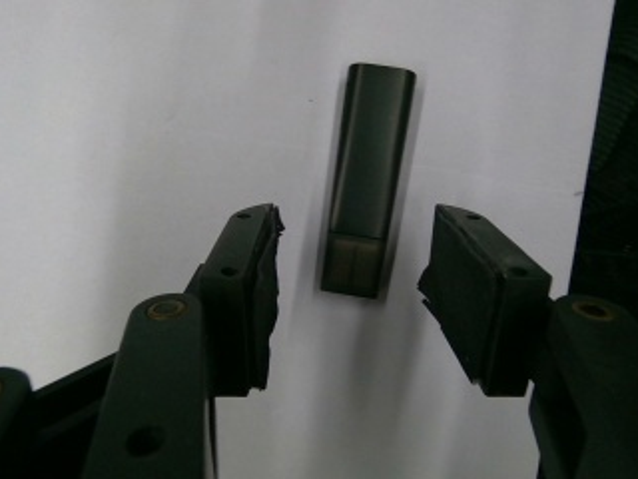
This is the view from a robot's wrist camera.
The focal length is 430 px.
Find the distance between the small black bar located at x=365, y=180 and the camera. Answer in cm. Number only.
11.5
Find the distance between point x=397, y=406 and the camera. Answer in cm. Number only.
12.4
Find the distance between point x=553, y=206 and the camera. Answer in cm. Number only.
12.1
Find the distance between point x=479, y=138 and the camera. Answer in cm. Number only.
12.2
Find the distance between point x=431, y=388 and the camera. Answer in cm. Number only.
12.3
